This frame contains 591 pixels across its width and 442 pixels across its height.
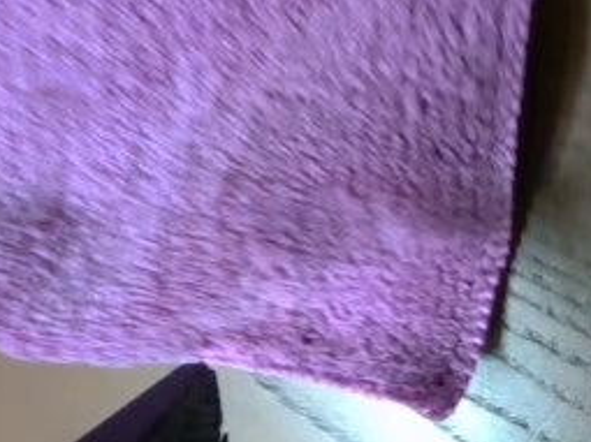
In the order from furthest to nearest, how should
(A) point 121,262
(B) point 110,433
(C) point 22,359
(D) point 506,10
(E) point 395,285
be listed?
(C) point 22,359 > (A) point 121,262 > (E) point 395,285 > (D) point 506,10 > (B) point 110,433

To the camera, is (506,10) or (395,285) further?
(395,285)

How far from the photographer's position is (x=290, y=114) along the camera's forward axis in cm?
13.1

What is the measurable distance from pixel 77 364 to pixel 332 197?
3.23 inches

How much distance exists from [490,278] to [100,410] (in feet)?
0.331

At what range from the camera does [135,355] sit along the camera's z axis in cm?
15.9

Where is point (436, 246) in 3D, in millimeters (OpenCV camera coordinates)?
(23, 4, 122)

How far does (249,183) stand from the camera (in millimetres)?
139

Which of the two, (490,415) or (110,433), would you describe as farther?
(490,415)

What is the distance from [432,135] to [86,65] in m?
0.073

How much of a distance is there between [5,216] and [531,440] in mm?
118

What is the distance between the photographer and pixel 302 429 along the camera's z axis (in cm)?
15.1

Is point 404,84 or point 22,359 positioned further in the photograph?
point 22,359

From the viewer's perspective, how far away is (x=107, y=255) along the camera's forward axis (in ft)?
0.526

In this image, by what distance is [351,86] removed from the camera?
0.404ft

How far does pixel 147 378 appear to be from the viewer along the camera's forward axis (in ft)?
0.559

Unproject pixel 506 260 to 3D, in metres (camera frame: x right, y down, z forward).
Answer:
(0.034, 0.007, 0.120)

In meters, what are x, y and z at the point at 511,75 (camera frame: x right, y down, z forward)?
(0.033, -0.022, 0.109)

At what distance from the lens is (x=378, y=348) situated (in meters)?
0.132

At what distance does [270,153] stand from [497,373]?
5.5 cm

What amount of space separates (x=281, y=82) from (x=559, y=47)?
4.8 cm

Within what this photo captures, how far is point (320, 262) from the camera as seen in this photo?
0.135 m

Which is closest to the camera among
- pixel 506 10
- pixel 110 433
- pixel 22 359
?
pixel 110 433
